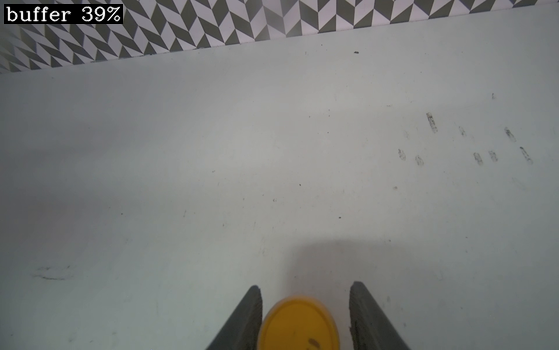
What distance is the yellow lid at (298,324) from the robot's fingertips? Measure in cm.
1.2 cm.

